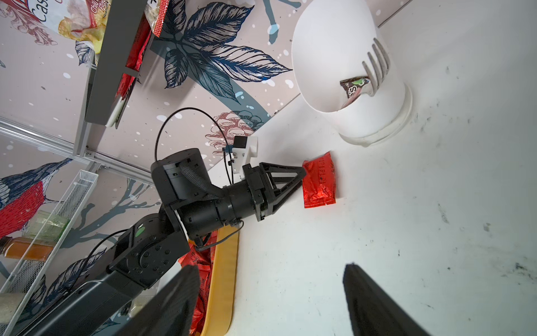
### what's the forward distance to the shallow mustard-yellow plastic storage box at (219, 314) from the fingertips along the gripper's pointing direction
About 5.4 inches.

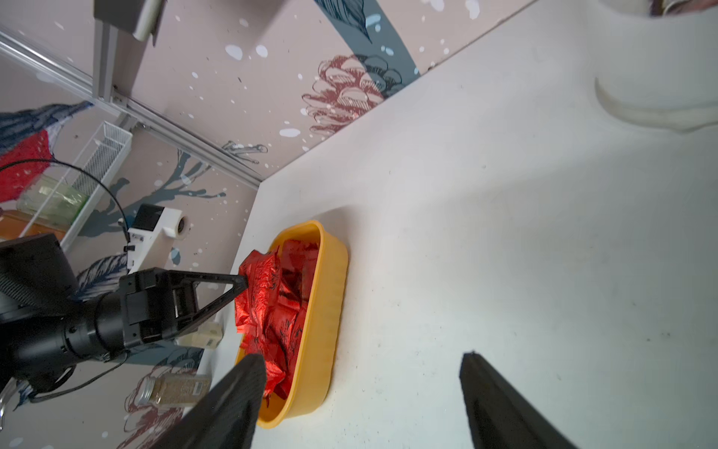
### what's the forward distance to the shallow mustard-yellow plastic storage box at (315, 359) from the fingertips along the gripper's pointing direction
About 5.4 inches.

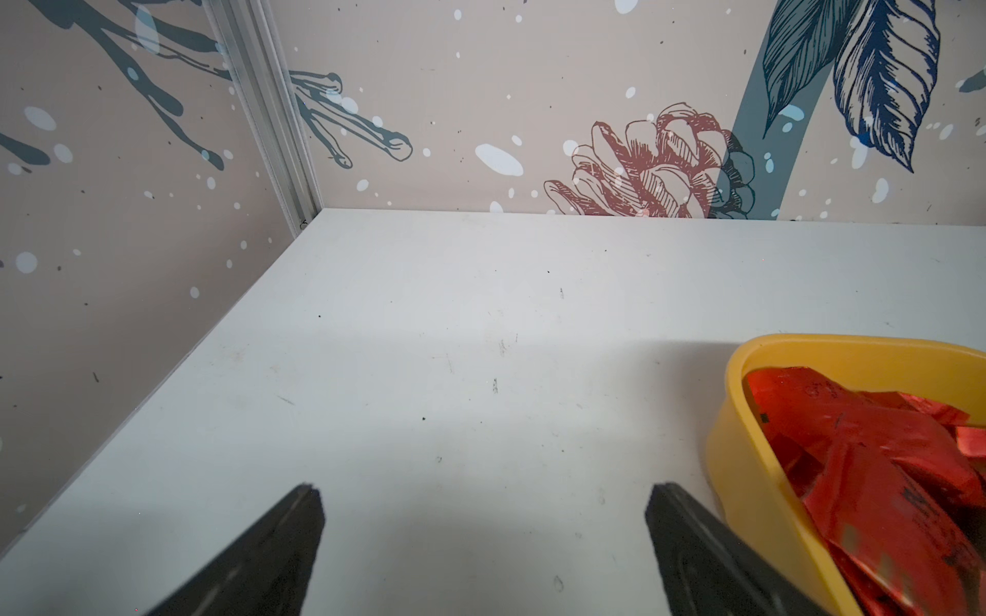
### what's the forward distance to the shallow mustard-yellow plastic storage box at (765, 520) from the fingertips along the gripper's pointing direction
About 0.9 inches.

